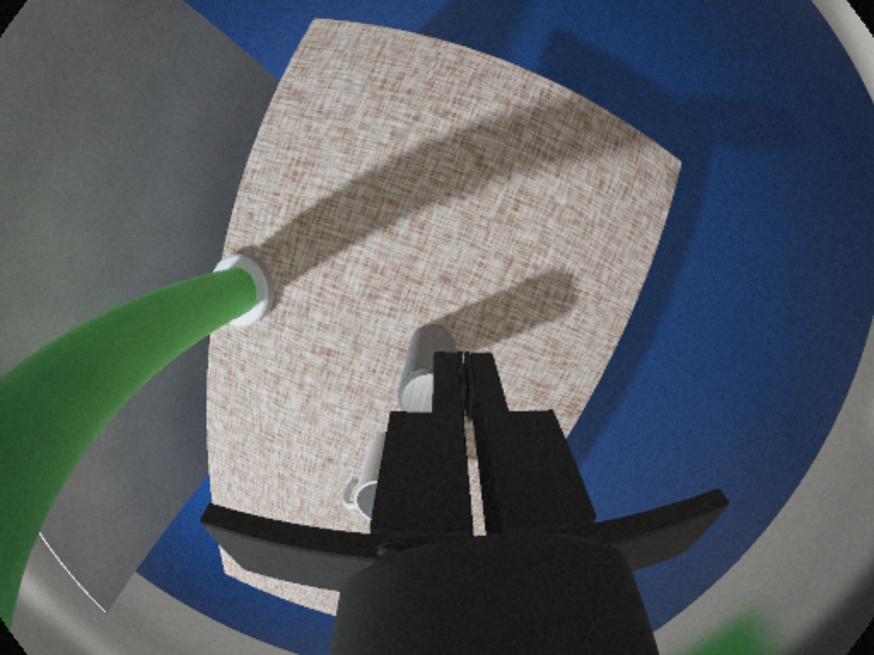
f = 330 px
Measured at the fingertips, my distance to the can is 0.126 metres.
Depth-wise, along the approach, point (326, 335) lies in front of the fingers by 0.229 metres.
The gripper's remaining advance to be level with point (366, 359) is 0.224 metres.
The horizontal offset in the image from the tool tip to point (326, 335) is 0.143 metres left.
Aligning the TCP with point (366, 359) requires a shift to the left.
